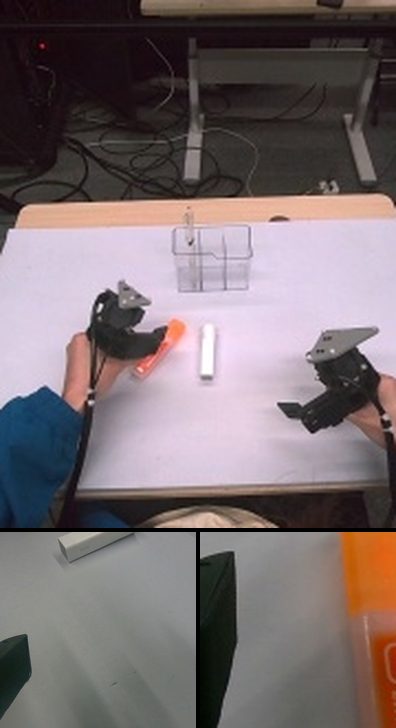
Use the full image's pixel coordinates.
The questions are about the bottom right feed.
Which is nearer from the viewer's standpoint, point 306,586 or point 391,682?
point 391,682

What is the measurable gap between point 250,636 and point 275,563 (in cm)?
3.0

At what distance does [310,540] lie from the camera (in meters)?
0.160

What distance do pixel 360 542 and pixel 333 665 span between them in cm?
4.3

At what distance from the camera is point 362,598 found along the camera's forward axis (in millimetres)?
137

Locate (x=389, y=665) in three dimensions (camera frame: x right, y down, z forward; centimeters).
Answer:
(2.8, 1.1, 12.9)

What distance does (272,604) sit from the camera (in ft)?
0.500

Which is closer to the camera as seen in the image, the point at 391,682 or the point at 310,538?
the point at 391,682

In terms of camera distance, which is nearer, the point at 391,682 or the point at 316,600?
the point at 391,682

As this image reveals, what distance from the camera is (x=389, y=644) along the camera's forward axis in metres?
0.131

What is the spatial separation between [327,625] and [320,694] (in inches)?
0.95

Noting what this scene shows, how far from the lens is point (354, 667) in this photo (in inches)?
5.56

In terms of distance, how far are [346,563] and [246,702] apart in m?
0.058

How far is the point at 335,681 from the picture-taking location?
5.58 inches

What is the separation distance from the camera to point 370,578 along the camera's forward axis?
139 mm

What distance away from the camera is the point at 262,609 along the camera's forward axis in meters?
0.152

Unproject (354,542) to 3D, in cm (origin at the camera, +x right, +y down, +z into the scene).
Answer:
(2.0, -3.1, 14.3)
